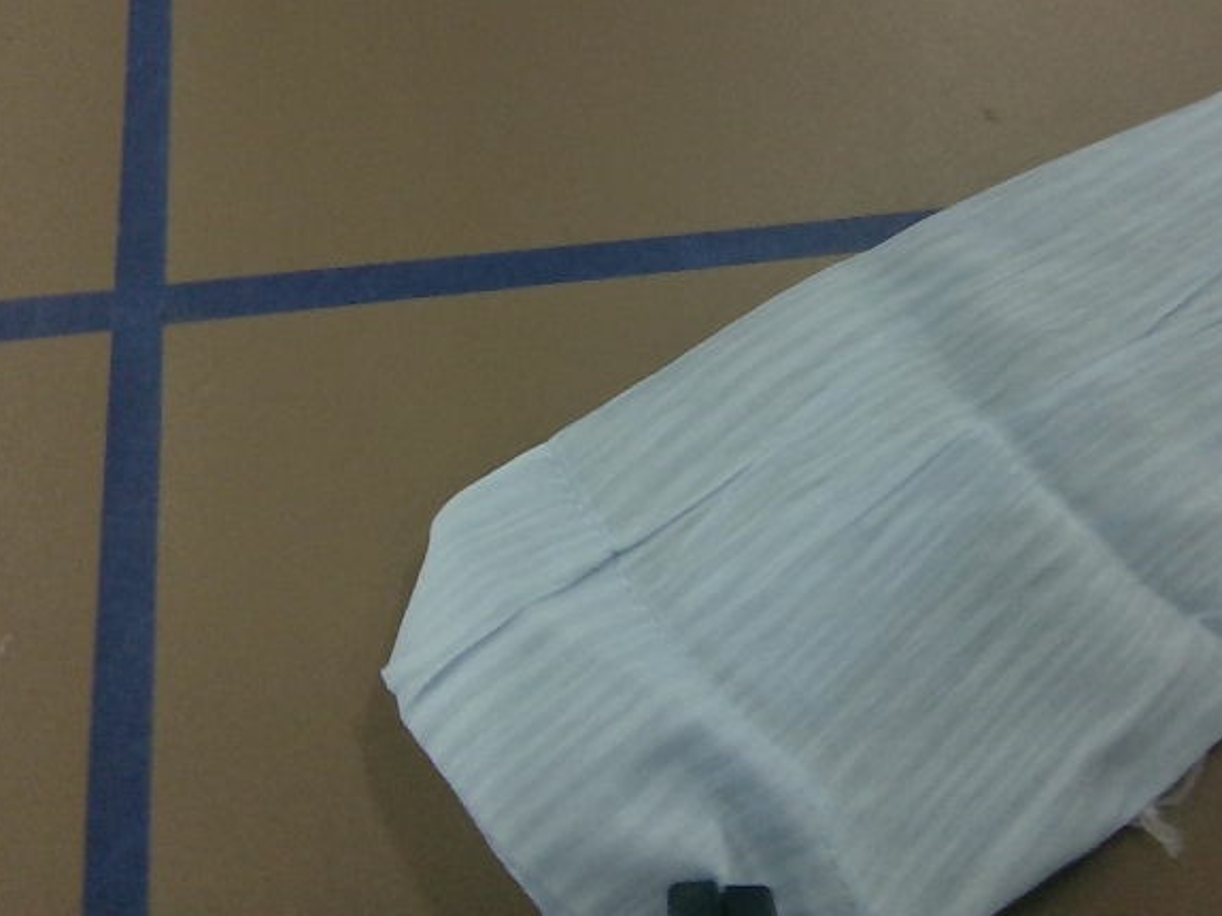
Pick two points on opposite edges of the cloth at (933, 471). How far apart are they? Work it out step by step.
Real span: about 12.2 cm
Endpoints: (814, 278), (1142, 807)
Apparent span = sqrt((1142 - 814)^2 + (807 - 278)^2) = 622 px
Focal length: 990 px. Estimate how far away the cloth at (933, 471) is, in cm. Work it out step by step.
Distance = focal length * real span / apparent span = 990 * 12.2 / 622 = 19.4 cm
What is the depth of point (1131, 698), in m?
0.186
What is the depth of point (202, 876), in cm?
16.1
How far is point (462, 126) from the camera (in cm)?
23.6
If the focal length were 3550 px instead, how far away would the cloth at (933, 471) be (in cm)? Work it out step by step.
Distance = focal length * real span / apparent span = 3550 * 12.2 / 622 = 69.6 cm
